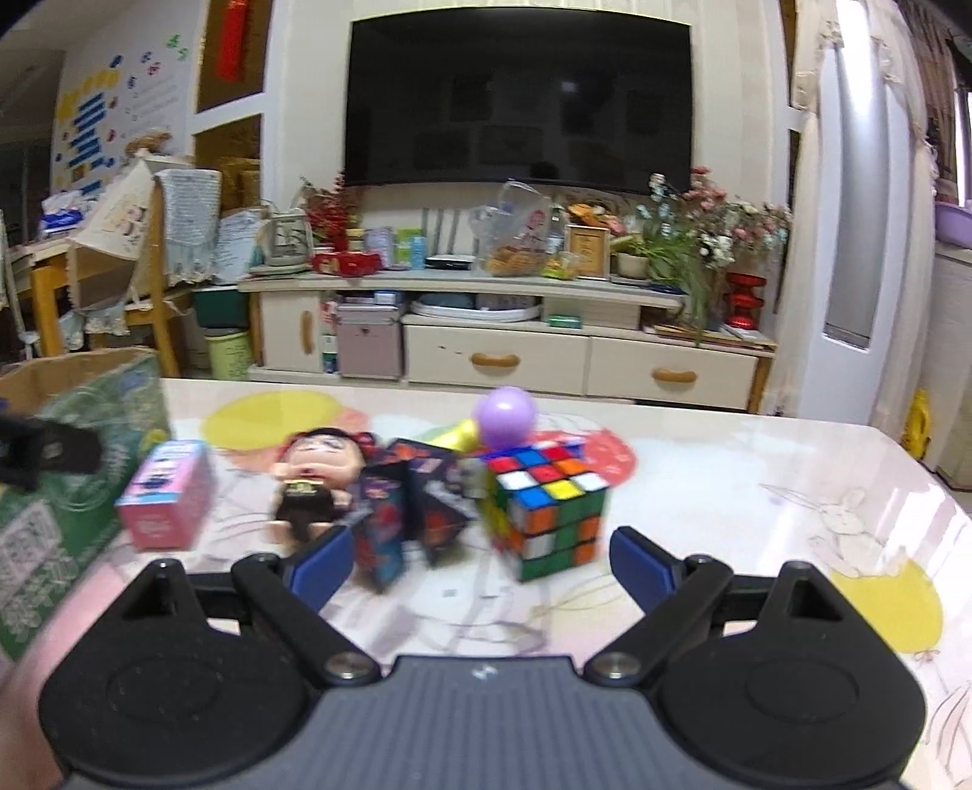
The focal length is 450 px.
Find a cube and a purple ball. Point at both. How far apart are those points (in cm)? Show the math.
Cube: at (541, 505), depth ≈ 19.5 cm
Purple ball: at (504, 415), depth ≈ 24.9 cm
Gap in the image plane ≈ 4.3 cm
Depth gap = 24.9 − 19.5 = 5.4 cm
Distance = √(gap in the image plane² + depth gap²) = √(4.3² + 5.4²) = 6.9 cm
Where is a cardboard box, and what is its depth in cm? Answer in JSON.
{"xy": [102, 398], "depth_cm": 19.4}
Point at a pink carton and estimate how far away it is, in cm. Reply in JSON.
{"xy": [163, 505], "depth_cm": 19.6}
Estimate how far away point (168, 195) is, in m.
0.967
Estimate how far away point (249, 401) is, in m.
0.396
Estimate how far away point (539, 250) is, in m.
1.120
